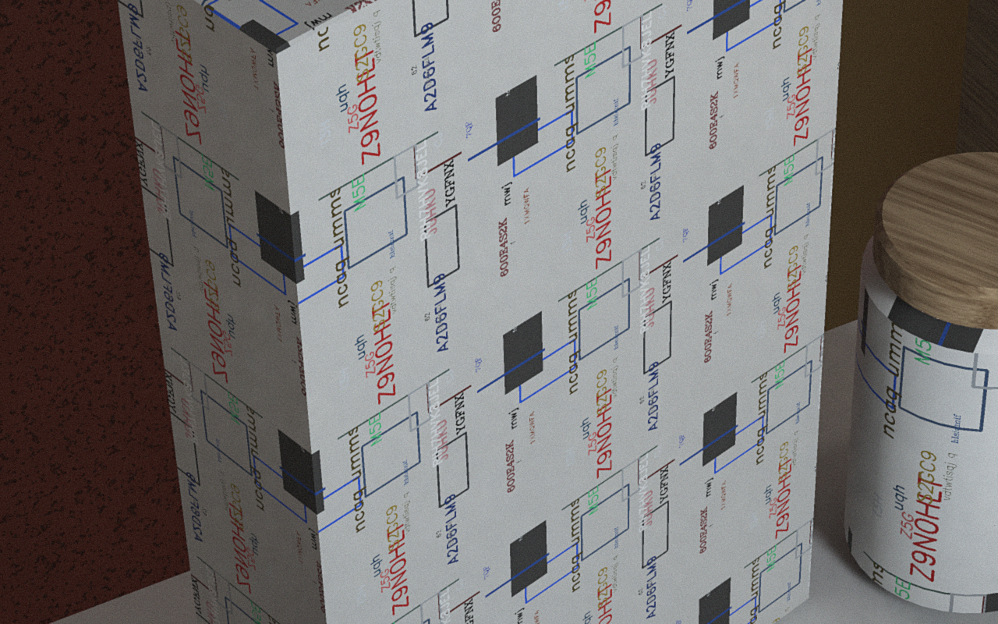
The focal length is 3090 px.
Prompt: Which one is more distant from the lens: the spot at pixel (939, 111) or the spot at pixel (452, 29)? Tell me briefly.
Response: The spot at pixel (939, 111) is the farther one.

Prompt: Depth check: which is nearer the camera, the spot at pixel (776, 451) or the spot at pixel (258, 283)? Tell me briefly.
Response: The spot at pixel (258, 283) is nearer.

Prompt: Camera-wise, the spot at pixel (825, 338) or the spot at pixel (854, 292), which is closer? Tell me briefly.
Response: The spot at pixel (825, 338) sits closer.

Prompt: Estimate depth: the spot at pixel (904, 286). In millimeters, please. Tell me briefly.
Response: Looks like 867 mm.

